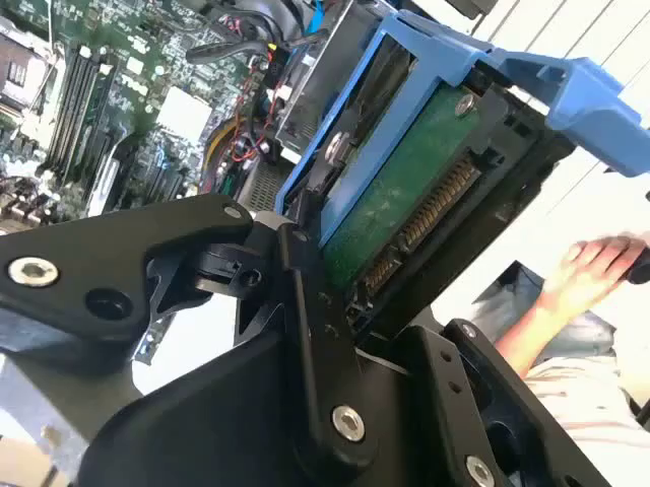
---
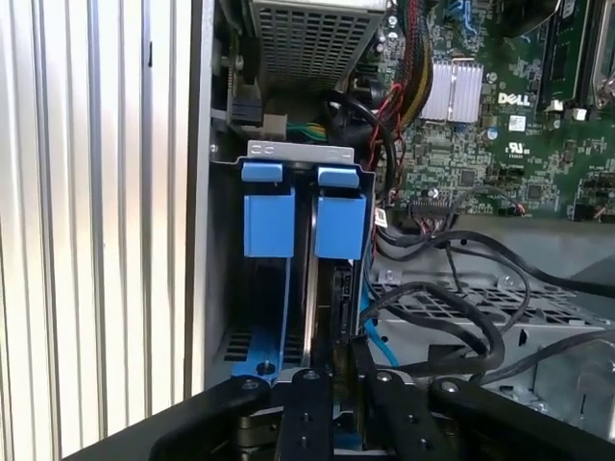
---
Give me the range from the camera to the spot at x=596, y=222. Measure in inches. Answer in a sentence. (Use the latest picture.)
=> Relative to the camera, the spot at x=596, y=222 sits at a depth of 12.4 inches.
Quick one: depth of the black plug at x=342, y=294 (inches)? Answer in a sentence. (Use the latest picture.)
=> Measured from the camera, the black plug at x=342, y=294 is 6.8 inches away.
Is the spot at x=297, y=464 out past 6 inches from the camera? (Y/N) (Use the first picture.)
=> N
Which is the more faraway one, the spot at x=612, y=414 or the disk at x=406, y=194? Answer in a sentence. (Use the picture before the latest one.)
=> Of the spot at x=612, y=414 and the disk at x=406, y=194, the more distant from the viewpoint is the spot at x=612, y=414.
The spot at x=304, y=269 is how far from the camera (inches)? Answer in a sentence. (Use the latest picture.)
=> The z-distance from the camera to the spot at x=304, y=269 is 7.2 inches.
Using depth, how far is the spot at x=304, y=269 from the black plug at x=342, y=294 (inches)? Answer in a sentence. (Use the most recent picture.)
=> distance from the spot at x=304, y=269 to the black plug at x=342, y=294 is roughly 0.9 inches
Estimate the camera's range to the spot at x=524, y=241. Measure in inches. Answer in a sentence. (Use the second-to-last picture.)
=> Looking through the camera, the spot at x=524, y=241 is about 20.5 inches away.
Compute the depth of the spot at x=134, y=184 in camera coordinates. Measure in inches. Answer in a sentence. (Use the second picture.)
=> The estimated depth of the spot at x=134, y=184 from the camera is 11.8 inches.
